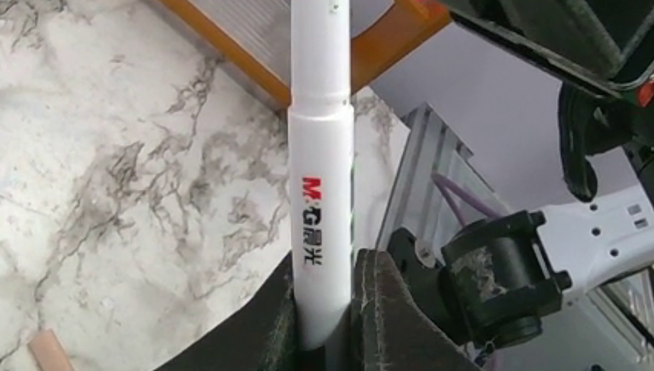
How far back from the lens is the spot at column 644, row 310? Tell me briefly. The spot at column 644, row 310 has a depth from the camera of 40.6in.
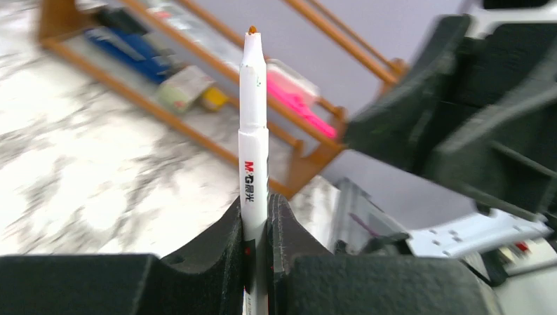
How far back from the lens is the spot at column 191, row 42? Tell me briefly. The spot at column 191, row 42 has a depth from the camera of 17.2in.
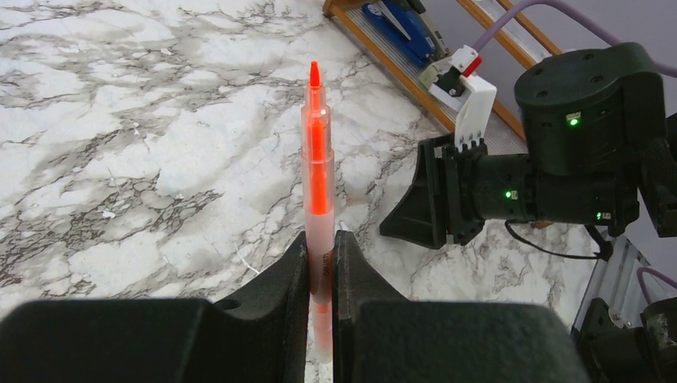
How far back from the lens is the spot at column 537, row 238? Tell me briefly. The spot at column 537, row 238 has a depth from the camera of 20.8in.
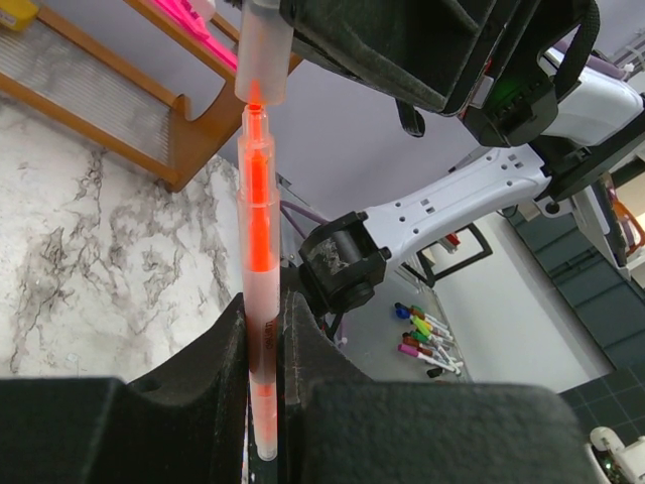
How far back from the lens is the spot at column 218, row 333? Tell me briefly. The spot at column 218, row 333 has a depth from the camera of 4.0in.
